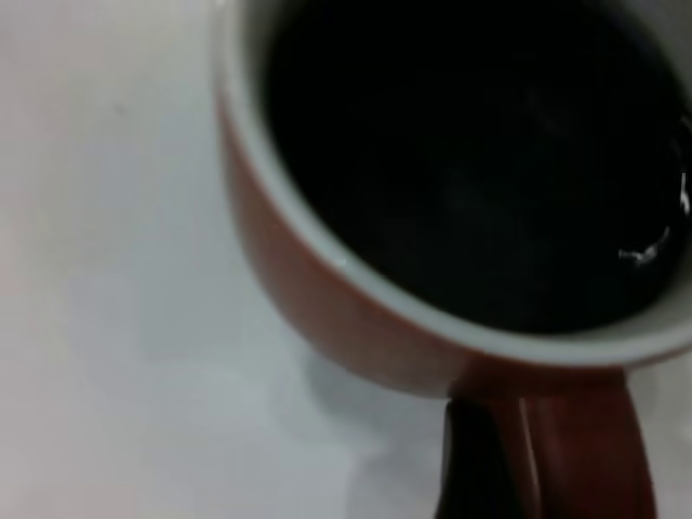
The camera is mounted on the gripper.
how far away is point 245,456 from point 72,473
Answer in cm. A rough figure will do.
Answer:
Approx. 5 cm.
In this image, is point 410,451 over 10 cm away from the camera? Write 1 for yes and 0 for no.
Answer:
1
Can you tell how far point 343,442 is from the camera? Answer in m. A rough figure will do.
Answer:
Approx. 0.18 m.
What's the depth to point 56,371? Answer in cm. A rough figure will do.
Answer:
Approx. 18 cm.
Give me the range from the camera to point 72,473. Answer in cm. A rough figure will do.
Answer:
Approx. 17 cm.
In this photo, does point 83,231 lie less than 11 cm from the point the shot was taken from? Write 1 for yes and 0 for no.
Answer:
0
